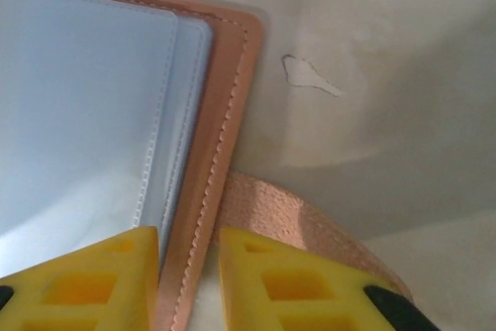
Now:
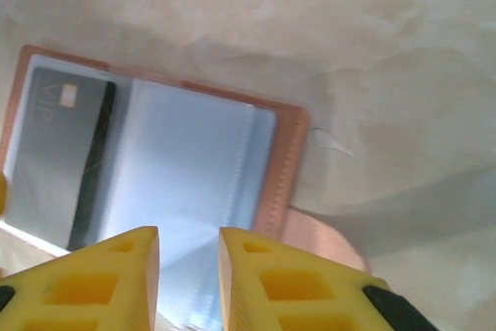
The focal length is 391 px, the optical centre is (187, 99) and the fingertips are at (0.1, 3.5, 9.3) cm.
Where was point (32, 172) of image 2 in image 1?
out of view
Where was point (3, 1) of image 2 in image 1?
out of view
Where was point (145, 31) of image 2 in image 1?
out of view
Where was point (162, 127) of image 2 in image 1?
[33, 52]
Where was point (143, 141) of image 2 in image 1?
[6, 70]
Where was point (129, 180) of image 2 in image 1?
out of view
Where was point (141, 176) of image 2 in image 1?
[13, 119]
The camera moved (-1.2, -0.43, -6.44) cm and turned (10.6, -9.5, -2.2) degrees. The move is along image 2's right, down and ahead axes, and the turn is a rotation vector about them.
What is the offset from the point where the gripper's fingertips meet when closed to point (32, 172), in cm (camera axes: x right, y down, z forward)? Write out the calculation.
Same point in image 1: out of view, so can't triangulate
Depth by eye ≈ 20.5 cm
Right of the camera = (x − centre x) × depth ÷ focal length = (32 − 187) × 20.5 ÷ 391 = -8.1 cm
Down from the camera = (y − centre y) × depth ÷ focal length = (172 − 99) × 20.5 ÷ 391 = 3.8 cm
Offset = (right, down, depth) − fingertips = (-8.1, 3.8, 20.5) − (0.1, 3.5, 9.3) = (-8.2, 0.3, 11.2) cm
Between the fingers? no
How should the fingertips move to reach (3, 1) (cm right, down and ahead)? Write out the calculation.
Same point in image 1: out of view, so can't triangulate
Depth by eye ≈ 23.9 cm
Right of the camera ≈ -11.4 cm
Down from the camera ≈ -6.0 cm
Offset = (right, down, depth) − fingertips = (-11.4, -6.0, 23.9) − (0.1, 3.5, 9.3) = (-11.5, -9.5, 14.6) cm
Between the fingers? no
